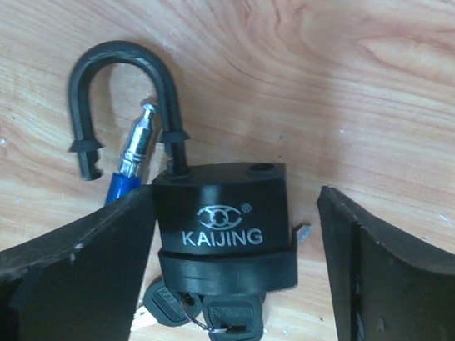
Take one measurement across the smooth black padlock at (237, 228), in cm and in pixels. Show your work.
True size ≈ 4.9 cm
Endpoints: (161, 236), (289, 223)
Apparent size = √((289 - 161)² + (236 - 223)²) = 129 px
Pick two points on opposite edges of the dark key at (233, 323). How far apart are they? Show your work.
True size ≈ 2.5 cm
Endpoints: (206, 323), (262, 323)
Apparent size = 262 - 206 = 56 px
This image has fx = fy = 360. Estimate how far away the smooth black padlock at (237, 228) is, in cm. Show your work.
Depth = focal length · true size / apparent size = 360 · 4.9 / 129 = 13.7 cm
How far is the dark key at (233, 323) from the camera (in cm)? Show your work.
Depth = focal length · true size / apparent size = 360 · 2.5 / 56 = 16.1 cm
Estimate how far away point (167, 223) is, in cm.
13.6
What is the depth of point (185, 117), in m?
0.149
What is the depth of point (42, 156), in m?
0.156
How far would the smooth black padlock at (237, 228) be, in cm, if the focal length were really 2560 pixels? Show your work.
Depth = focal length · true size / apparent size = 2560 · 4.9 / 129 = 97.2 cm
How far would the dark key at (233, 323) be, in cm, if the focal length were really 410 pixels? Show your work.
Depth = focal length · true size / apparent size = 410 · 2.5 / 56 = 18.3 cm
